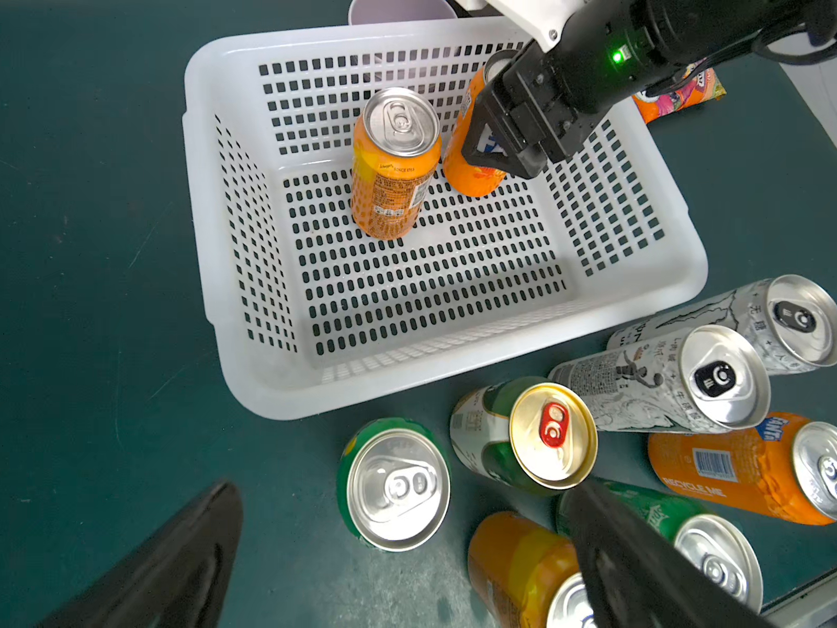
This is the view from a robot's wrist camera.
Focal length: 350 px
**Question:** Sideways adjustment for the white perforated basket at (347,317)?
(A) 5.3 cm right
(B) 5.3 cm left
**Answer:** B

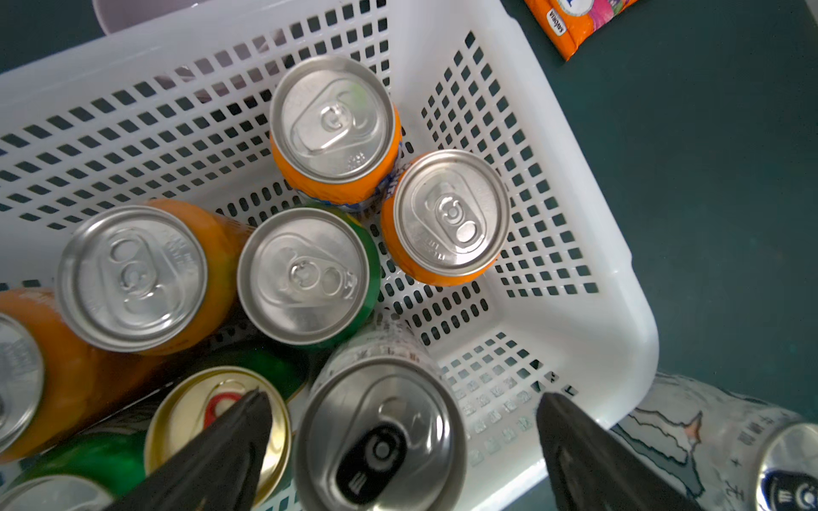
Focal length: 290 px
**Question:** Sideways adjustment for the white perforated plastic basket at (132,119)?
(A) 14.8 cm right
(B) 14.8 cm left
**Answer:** B

